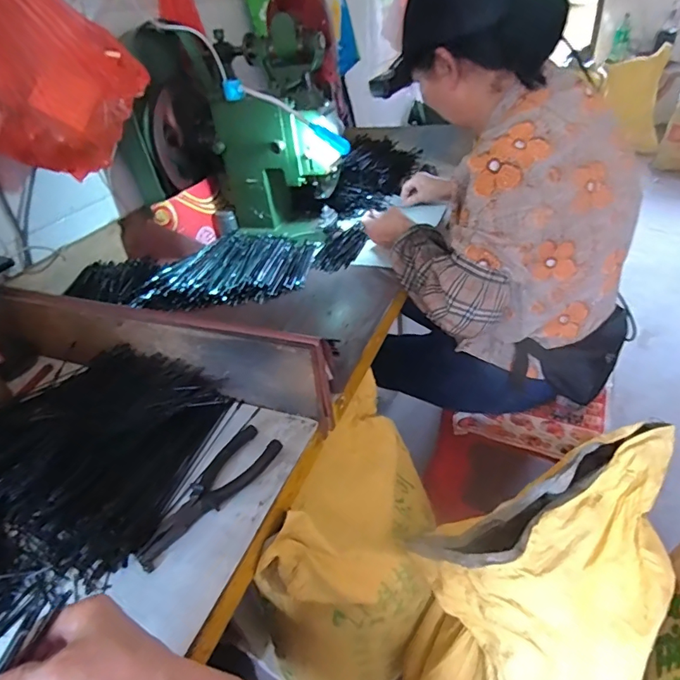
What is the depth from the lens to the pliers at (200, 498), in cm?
50.7
